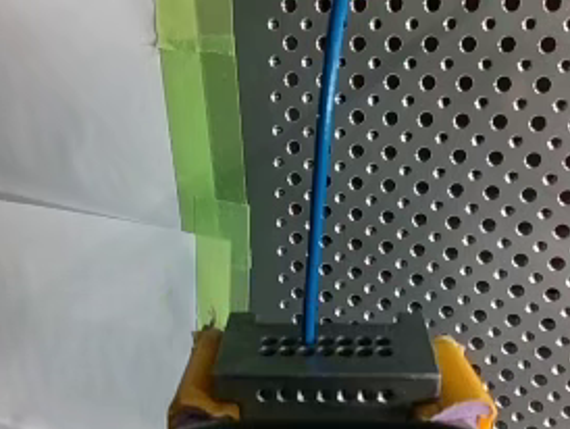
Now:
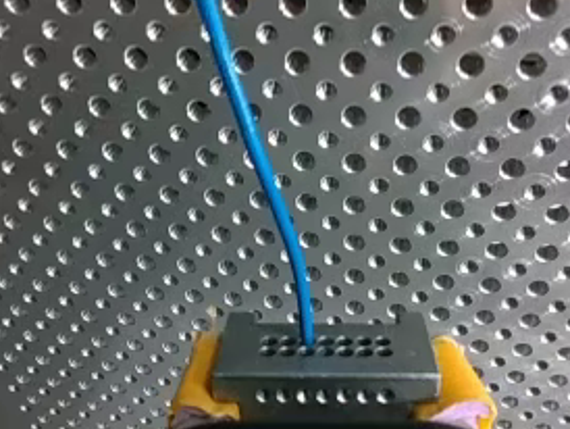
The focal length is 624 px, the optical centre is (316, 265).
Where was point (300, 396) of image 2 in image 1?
moved
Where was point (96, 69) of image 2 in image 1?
hidden
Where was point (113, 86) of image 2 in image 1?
hidden
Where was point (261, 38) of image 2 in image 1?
[548, 397]
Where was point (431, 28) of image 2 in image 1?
out of view
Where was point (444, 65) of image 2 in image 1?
out of view
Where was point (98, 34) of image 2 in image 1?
hidden
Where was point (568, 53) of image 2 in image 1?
out of view
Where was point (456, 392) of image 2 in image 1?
on the gripper
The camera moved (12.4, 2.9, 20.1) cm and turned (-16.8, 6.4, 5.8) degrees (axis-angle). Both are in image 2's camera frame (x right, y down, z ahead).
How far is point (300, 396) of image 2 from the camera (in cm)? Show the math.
Match in image 1: it moved, so can't triangulate
Estimated depth ~ 11.3 cm
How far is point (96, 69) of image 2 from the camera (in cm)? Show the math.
Match in image 1: hidden, so can't triangulate
Estimated depth ~ 23.7 cm
